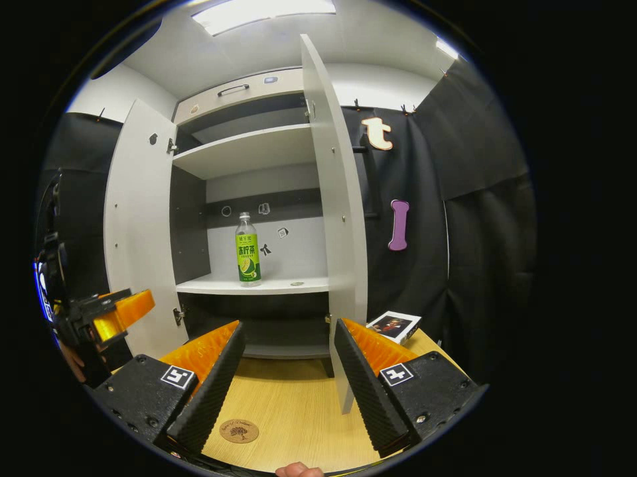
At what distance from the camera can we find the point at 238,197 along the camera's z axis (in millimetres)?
706

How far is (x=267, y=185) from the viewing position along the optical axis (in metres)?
0.703

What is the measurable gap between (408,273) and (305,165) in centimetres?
79.1

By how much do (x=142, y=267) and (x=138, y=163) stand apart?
1.044ft

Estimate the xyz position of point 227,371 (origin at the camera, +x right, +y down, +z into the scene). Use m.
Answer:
(-0.048, 0.086, 0.079)

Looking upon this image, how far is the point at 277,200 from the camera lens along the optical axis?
0.706 metres

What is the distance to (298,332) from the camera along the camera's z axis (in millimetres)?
559

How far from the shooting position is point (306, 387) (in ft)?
1.198

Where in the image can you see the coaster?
[238,430]

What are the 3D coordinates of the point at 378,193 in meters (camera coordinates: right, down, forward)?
(0.310, -0.261, 0.957)

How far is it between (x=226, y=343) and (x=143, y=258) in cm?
44.9

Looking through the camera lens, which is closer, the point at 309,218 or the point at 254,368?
the point at 254,368

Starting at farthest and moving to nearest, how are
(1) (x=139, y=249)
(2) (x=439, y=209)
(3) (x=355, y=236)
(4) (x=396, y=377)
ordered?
(2) (x=439, y=209)
(1) (x=139, y=249)
(3) (x=355, y=236)
(4) (x=396, y=377)

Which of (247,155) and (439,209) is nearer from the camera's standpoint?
(247,155)

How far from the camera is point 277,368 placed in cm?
45.6

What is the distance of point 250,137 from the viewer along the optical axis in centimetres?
44.2

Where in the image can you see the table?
[290, 411]

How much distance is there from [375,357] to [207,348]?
9.9cm

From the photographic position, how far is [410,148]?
0.968 metres
